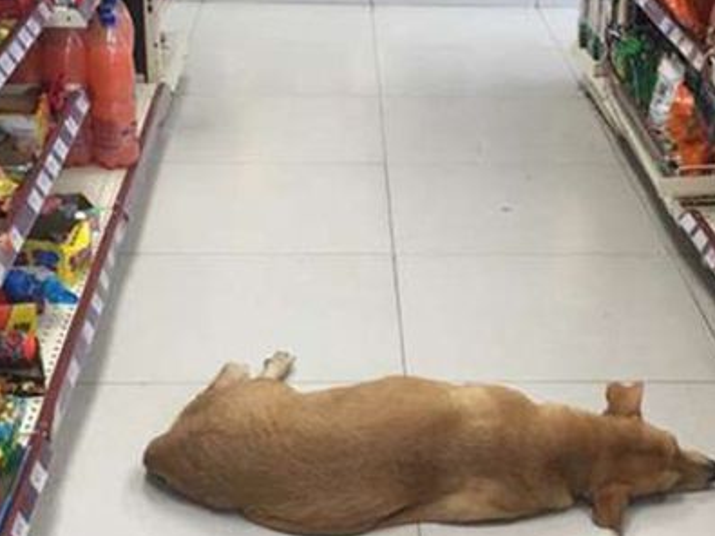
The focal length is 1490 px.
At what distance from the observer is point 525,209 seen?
4596 millimetres

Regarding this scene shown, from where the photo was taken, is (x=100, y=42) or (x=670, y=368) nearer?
(x=670, y=368)

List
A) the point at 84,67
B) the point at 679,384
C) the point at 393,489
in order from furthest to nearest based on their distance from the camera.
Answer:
the point at 84,67
the point at 679,384
the point at 393,489

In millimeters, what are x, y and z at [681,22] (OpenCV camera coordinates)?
(916, -693, 4186)

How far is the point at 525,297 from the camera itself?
13.0 ft

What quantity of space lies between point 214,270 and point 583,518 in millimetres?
1492

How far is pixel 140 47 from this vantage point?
5.08 m

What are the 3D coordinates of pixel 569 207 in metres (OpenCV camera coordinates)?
(0.66, -0.19, 4.62)

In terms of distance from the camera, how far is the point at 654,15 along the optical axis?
4.52 meters

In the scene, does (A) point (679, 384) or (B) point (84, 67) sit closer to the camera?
(A) point (679, 384)

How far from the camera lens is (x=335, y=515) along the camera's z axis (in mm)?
2837

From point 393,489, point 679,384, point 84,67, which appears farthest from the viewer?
point 84,67

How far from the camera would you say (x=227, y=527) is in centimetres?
291

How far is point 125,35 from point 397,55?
6.85ft

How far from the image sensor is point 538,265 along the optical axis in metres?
4.18

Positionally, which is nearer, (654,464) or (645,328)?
(654,464)

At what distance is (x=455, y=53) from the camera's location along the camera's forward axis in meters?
6.38

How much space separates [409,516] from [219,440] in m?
0.40

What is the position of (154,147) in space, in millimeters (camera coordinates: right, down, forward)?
(-674, -401, 5020)

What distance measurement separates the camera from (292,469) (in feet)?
9.36

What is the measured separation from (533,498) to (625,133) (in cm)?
230

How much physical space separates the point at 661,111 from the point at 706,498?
1.69m

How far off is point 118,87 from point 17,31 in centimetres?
92
